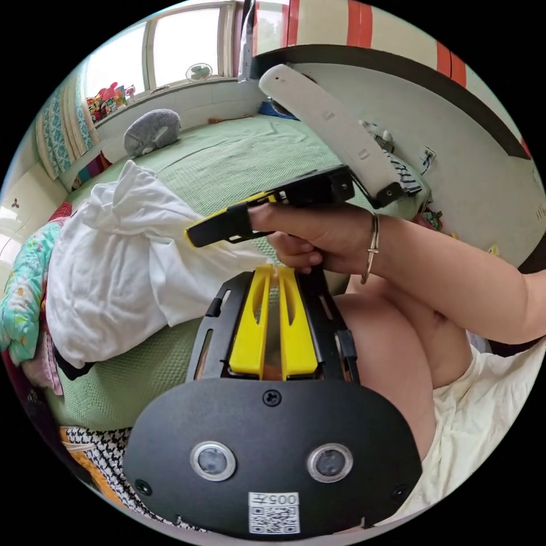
**Question:** What's the distance to point (311, 166) from the camera position?
**Answer:** 0.508 m.

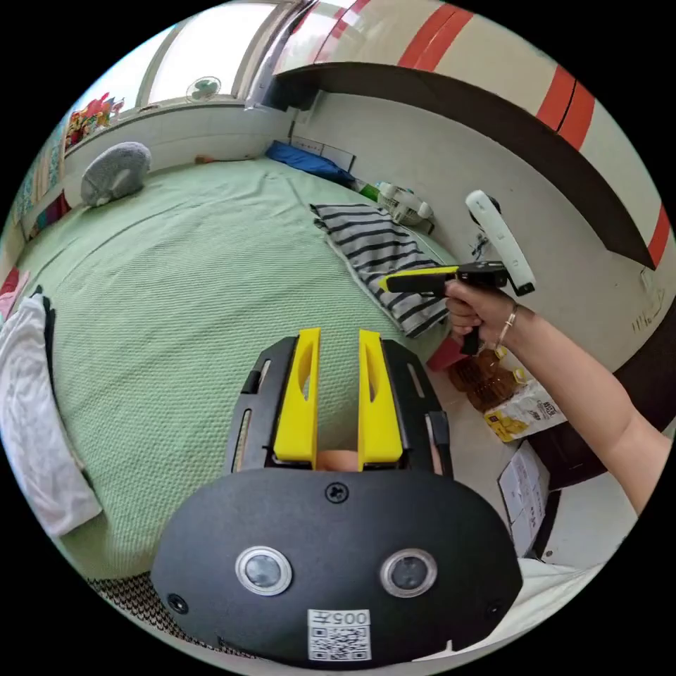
**Question:** What's the distance to point (308, 296) from the camera position?
**Answer:** 0.406 m.

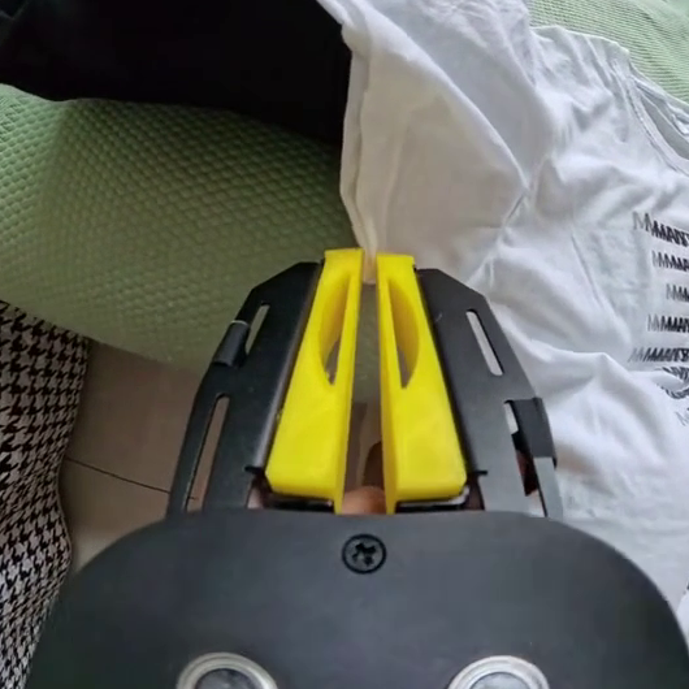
**Question:** What's the distance to point (341, 538) from the camera position?
**Answer:** 0.055 m.

